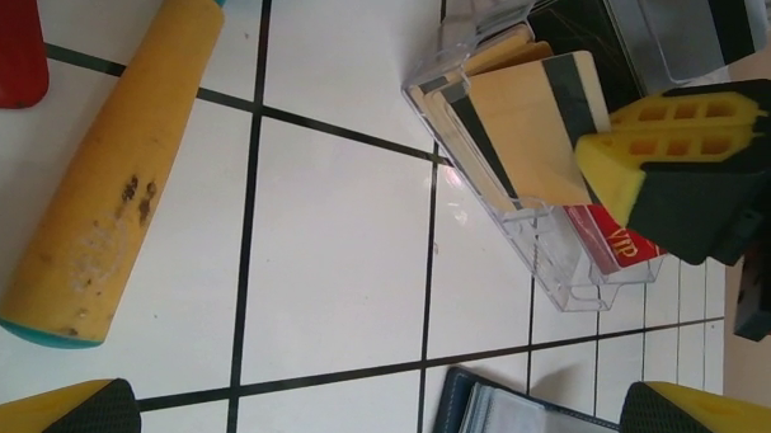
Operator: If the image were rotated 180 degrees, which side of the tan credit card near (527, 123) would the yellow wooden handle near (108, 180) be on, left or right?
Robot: Right.
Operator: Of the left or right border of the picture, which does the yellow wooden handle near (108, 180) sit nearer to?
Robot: Left.
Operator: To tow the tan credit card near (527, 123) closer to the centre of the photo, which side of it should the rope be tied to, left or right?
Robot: Left.
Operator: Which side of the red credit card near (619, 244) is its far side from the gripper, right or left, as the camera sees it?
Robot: Right.
